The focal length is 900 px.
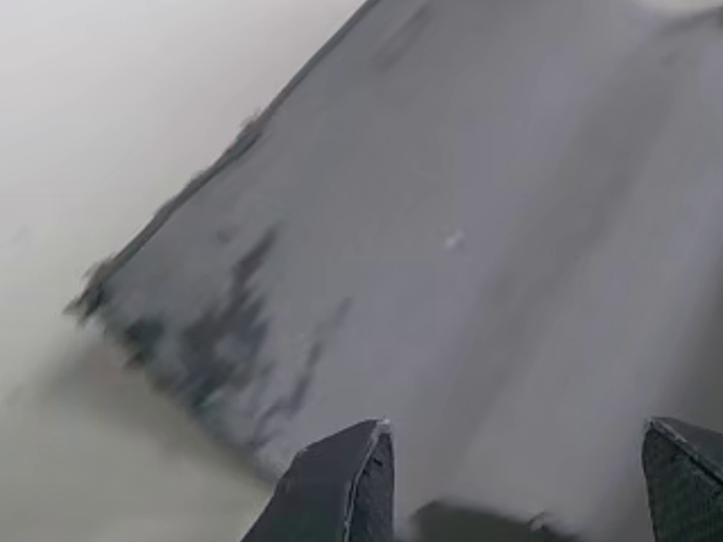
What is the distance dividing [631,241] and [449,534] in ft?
0.229

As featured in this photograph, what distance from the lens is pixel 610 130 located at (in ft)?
0.621

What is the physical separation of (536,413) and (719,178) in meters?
0.067

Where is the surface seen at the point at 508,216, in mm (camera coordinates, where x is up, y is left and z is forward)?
(10, -29, 176)

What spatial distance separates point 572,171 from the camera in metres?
0.183

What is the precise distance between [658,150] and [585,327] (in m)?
0.048

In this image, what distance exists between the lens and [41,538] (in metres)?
0.145

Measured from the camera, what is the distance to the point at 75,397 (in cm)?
16.0

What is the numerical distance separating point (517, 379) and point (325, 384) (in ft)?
0.108

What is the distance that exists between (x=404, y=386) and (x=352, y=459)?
6.0cm

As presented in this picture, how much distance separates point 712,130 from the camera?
18.6cm

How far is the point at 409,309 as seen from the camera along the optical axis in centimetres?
16.2

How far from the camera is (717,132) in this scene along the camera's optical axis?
0.186 m

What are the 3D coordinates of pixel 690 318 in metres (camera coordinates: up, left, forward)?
(-0.008, -0.059, 0.157)

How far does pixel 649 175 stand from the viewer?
0.180 m

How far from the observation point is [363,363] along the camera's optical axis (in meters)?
0.154

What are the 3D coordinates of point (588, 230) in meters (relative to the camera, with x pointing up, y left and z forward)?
(0.008, -0.044, 0.172)

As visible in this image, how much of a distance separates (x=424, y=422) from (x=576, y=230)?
52mm
